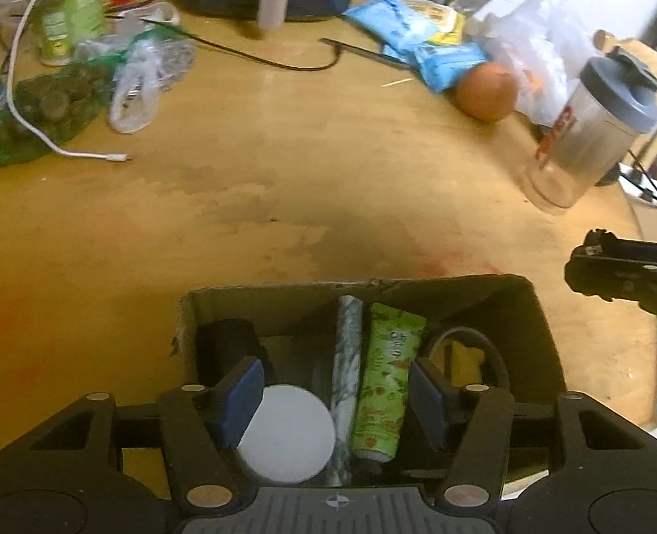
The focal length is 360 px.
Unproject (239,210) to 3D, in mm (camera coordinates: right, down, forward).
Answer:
(-69, -44, 296)

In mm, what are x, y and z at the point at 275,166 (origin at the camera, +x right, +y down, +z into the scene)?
(-46, -87, 328)

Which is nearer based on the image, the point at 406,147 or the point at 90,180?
the point at 90,180

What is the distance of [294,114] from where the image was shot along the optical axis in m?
0.367

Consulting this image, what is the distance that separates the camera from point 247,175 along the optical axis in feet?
1.034

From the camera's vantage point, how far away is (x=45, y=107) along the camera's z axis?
0.256 metres

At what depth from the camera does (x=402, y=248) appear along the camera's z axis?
0.315 meters

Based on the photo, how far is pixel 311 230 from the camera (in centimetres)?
30.5

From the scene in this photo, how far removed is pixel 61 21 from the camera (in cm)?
27.7

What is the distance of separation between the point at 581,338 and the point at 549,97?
0.320 meters

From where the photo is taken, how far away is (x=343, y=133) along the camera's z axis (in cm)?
36.8

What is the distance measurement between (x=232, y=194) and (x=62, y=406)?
0.204 metres

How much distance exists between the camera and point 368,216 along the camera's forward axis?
12.74 inches

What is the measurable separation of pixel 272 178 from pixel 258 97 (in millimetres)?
111

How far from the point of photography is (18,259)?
0.221 meters

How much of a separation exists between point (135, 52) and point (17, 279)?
0.819 feet

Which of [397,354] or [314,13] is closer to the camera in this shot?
[397,354]

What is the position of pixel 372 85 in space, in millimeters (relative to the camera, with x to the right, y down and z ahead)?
(52, -216, 423)

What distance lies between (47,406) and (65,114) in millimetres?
249

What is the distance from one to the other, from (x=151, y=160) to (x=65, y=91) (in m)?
0.119
